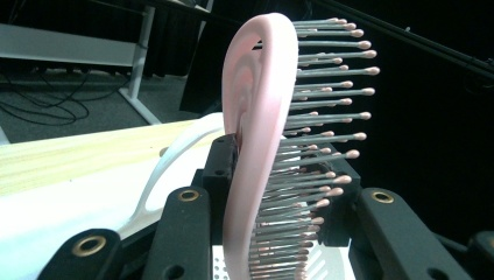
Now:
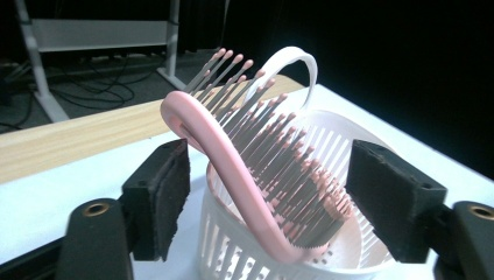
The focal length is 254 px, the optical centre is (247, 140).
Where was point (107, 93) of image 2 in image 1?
[57, 109]
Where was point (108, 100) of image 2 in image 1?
[57, 116]
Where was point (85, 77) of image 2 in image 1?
[34, 88]
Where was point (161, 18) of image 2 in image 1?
[130, 40]
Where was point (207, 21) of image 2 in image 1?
[179, 49]
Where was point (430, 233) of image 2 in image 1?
on the gripper
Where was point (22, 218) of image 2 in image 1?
out of view
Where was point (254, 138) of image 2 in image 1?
moved
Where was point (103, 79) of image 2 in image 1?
[55, 93]
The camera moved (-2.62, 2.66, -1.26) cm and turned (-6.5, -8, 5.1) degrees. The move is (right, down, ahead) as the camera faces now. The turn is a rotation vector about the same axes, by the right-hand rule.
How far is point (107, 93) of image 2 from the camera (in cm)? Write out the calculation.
Same point in image 1: (57, 109)
Lens distortion: small
With the camera's turn undone = (57, 109) rotated by (6.5, 8, -5.1) degrees = (102, 98)
Shift in x = 102 - 107 = -5 px, too small to triangulate
Depth ≈ 147.1 cm
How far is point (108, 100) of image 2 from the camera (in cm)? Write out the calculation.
Same point in image 1: (57, 116)
Lens distortion: small
With the camera's turn undone = (57, 116) rotated by (6.5, 8, -5.1) degrees = (103, 104)
Shift in x = 103 - 108 = -5 px, too small to triangulate
Depth ≈ 142.5 cm
